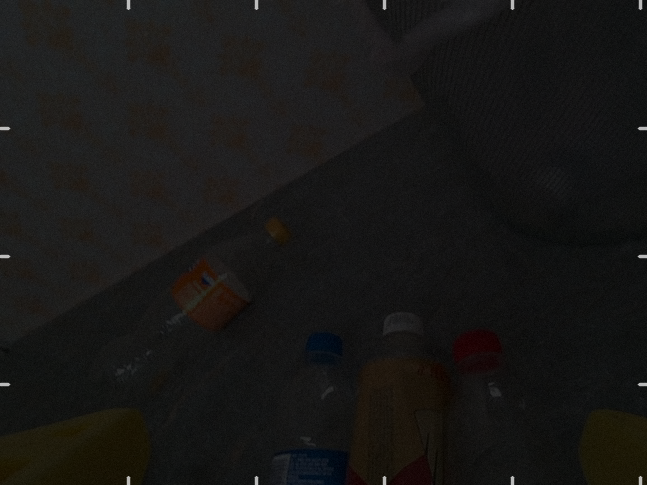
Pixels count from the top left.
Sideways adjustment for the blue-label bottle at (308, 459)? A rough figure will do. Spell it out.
Left: thirty-six millimetres.

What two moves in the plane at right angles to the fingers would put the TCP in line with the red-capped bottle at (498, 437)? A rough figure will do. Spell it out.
Right: seventy-four millimetres / down: one hundred sixteen millimetres.

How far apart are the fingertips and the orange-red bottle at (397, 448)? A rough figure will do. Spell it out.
One hundred sixty-eight millimetres.

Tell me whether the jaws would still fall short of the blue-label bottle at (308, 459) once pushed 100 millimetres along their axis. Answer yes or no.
Yes.

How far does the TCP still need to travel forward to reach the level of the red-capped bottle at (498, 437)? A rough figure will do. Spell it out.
One hundred four millimetres.

